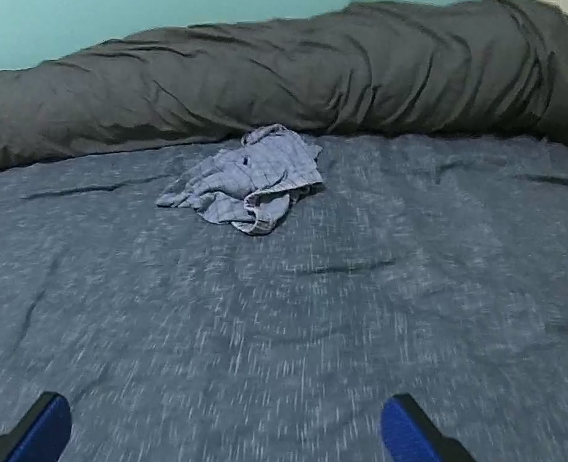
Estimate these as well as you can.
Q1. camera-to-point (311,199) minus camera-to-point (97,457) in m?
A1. ~0.265m.

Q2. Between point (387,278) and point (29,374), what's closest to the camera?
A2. Point (29,374).

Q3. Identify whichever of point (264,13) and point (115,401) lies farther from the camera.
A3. Point (264,13).

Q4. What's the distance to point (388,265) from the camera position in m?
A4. ~0.364m.

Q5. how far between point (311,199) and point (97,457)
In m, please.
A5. ~0.368m.

